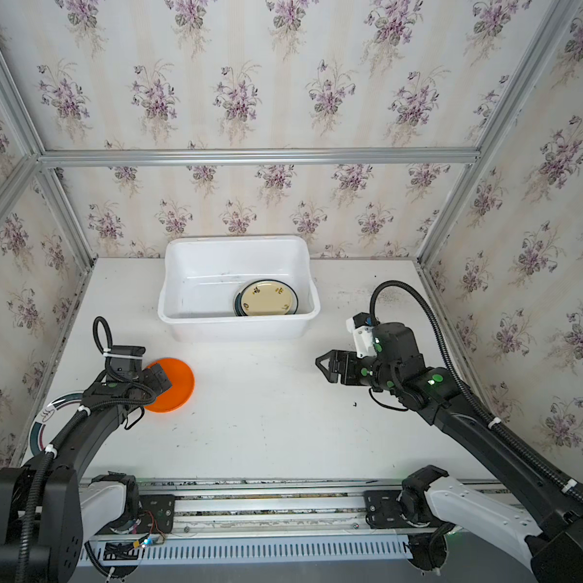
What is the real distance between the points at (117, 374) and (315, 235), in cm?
81.8
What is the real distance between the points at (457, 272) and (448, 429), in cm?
74.2
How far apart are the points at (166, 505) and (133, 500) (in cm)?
11.6
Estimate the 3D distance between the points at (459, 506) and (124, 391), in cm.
58.6
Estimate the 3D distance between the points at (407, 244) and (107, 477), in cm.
114.7
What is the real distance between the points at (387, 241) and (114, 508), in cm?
111.9
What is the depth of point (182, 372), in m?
0.954
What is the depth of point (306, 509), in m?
0.760
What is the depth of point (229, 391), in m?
0.923
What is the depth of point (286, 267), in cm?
116.8
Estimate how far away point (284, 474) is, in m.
0.791
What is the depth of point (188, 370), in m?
0.954
